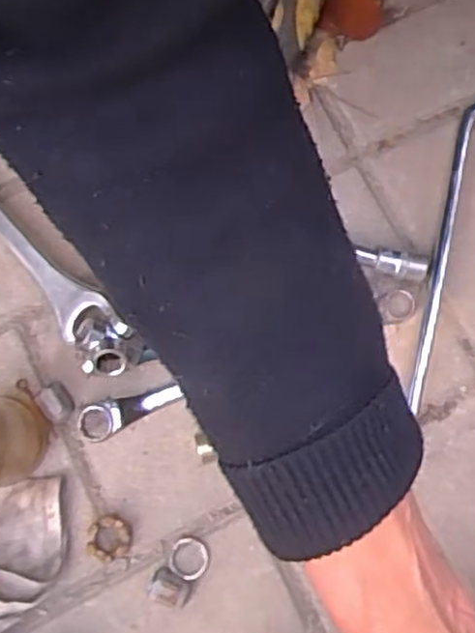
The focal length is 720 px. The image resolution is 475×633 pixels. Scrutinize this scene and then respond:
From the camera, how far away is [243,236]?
23.7cm

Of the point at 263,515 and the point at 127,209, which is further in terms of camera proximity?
the point at 263,515

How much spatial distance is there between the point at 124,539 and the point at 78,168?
36.1 cm

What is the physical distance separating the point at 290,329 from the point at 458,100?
1.388 feet

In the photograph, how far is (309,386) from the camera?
0.25 meters

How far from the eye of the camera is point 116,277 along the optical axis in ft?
0.81

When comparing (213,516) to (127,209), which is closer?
(127,209)

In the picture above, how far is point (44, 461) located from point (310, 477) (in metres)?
0.34

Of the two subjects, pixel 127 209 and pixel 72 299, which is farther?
pixel 72 299

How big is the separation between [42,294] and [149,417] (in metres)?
0.12

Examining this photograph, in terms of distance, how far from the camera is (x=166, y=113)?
0.22 metres

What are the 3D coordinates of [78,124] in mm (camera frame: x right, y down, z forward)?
(-49, -59, 217)

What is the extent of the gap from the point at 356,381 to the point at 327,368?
0.01m

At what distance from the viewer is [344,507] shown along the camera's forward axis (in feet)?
0.83

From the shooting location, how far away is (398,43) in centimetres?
59.4

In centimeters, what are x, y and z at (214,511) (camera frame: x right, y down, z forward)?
(-1.7, 14.0, 53.8)

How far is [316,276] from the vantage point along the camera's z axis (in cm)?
25.4

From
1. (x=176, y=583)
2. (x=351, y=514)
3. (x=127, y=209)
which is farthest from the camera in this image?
(x=176, y=583)

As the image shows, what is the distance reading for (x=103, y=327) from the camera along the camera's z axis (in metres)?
0.51

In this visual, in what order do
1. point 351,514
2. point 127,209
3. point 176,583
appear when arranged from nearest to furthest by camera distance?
point 127,209
point 351,514
point 176,583

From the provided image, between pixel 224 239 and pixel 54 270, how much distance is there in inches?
12.96

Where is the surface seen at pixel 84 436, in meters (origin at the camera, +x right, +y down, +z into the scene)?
(-0.111, 0.086, 0.534)

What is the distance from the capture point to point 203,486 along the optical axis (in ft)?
1.77
